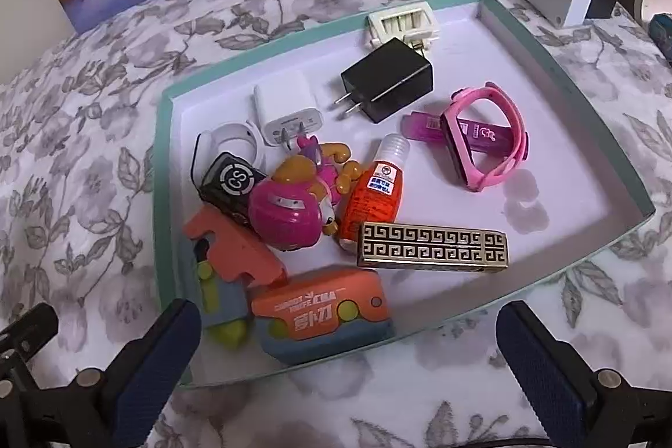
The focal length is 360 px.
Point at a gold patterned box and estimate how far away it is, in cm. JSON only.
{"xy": [431, 246], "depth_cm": 17.1}
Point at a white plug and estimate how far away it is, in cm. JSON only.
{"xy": [286, 108], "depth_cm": 22.5}
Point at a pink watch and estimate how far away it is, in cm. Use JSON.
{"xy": [459, 152], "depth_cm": 19.3}
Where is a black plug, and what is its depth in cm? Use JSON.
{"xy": [389, 78], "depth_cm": 22.1}
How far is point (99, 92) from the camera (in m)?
0.33
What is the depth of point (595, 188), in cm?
19.2
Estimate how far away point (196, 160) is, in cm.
20.8
